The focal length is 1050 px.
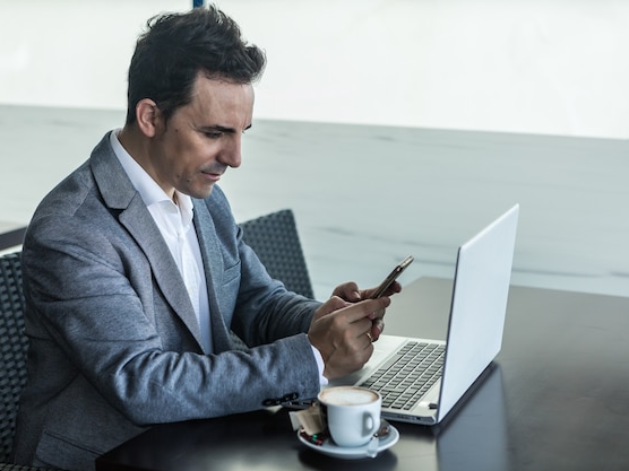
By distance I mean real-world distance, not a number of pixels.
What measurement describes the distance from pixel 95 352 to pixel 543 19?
5.73 feet

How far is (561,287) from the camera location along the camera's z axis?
111 inches

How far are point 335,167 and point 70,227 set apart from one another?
1628 mm

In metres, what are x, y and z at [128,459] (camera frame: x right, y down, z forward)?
(-0.23, 0.27, 1.27)

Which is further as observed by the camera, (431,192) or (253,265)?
(431,192)

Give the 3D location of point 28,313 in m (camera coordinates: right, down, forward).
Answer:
(-0.43, 0.12, 1.57)

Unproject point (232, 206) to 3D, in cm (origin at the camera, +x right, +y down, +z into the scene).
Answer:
(-25, -9, 323)

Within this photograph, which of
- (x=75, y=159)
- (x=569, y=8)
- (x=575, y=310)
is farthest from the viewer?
(x=75, y=159)

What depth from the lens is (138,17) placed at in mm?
3228

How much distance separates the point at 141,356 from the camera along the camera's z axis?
4.63 ft

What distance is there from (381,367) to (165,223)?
425 mm

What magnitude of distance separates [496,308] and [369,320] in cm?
23

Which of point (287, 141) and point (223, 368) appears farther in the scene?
point (287, 141)

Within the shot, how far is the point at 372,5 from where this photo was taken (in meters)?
2.92

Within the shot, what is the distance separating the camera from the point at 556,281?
2818 millimetres

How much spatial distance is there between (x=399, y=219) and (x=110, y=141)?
1467 millimetres

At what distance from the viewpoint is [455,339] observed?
137 cm

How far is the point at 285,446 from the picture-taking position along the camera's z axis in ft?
4.28

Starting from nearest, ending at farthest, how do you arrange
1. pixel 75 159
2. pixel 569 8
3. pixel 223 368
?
pixel 223 368 → pixel 569 8 → pixel 75 159

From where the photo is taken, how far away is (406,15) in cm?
288

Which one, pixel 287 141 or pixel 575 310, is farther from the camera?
pixel 287 141

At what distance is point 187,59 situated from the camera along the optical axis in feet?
5.30

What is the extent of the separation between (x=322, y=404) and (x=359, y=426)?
5 cm
